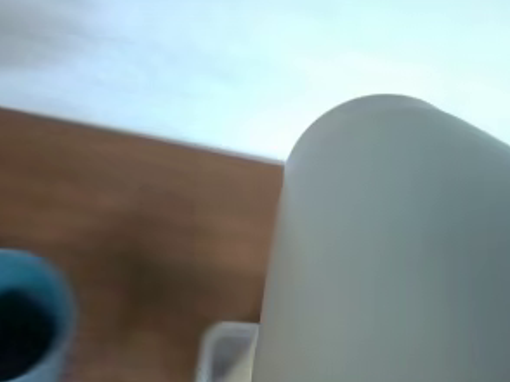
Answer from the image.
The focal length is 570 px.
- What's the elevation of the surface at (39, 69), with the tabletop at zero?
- Around 7.3 centimetres.
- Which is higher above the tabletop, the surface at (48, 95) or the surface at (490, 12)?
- The surface at (490, 12).
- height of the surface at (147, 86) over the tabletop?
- Around 8.1 centimetres.
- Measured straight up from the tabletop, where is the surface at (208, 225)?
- Around 0.0 centimetres.
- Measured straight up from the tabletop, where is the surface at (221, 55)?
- Around 14.4 centimetres.
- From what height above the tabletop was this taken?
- Around 53.3 centimetres.
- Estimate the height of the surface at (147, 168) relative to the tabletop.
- Around 0.0 centimetres.
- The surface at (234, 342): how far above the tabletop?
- Around 9.5 centimetres.
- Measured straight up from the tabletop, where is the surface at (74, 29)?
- Around 13.4 centimetres.
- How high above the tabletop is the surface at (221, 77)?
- Around 11.6 centimetres.
